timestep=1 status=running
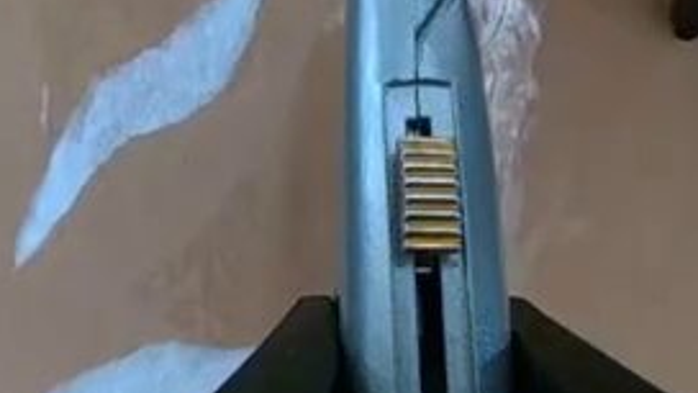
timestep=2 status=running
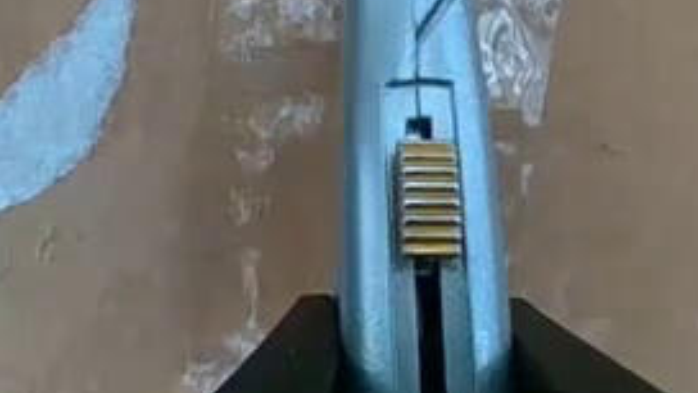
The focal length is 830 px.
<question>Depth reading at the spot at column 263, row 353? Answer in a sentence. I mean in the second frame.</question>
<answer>The camera is 0.09 m from the spot at column 263, row 353.</answer>
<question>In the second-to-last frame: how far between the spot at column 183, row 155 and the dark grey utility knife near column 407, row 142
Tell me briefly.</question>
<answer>Best guess: 0.10 m.</answer>
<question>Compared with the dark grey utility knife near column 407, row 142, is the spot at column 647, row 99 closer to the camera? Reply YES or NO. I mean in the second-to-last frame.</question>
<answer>NO</answer>
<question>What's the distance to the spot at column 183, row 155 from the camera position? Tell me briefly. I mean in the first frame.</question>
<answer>Somewhere near 0.19 m.</answer>
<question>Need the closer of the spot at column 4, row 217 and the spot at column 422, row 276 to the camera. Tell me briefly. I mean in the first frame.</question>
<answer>Closer: the spot at column 422, row 276</answer>
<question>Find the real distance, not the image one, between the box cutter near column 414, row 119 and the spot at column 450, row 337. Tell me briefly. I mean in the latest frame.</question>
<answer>0.02 m or so.</answer>
